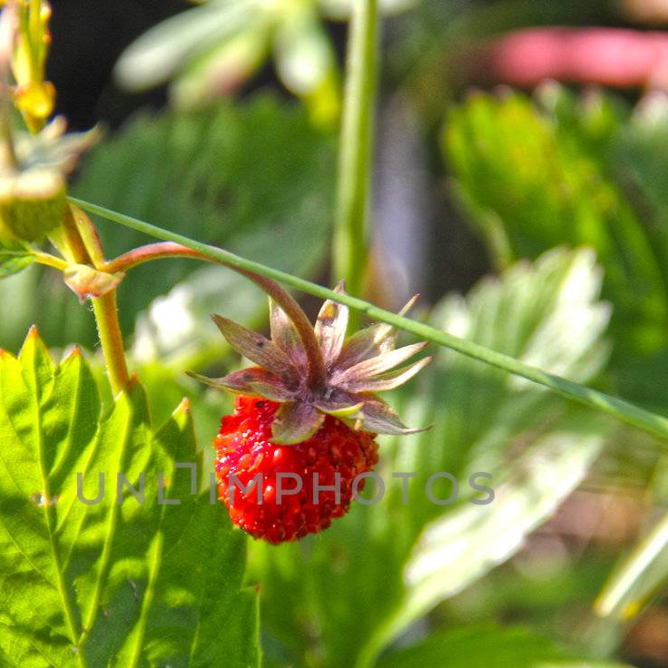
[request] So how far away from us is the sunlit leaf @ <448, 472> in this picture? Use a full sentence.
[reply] The camera sees the sunlit leaf @ <448, 472> at a depth of 15.3 centimeters.
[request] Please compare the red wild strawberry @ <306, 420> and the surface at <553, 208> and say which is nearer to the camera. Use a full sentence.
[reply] Of the two, the red wild strawberry @ <306, 420> and the surface at <553, 208>, the one nearest the camera is the red wild strawberry @ <306, 420>.
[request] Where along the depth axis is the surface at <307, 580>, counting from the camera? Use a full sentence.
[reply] The surface at <307, 580> has a depth from the camera of 14.8 centimeters.
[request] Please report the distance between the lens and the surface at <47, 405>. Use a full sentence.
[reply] The distance from the camera to the surface at <47, 405> is 11.6 centimeters.
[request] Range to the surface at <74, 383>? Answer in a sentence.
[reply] The distance between the camera and the surface at <74, 383> comes out to 11.6 centimeters.
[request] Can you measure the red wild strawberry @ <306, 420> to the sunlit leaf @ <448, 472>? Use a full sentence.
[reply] The estimated distance from the sunlit leaf @ <448, 472> to the red wild strawberry @ <306, 420> is 3.7 centimeters.
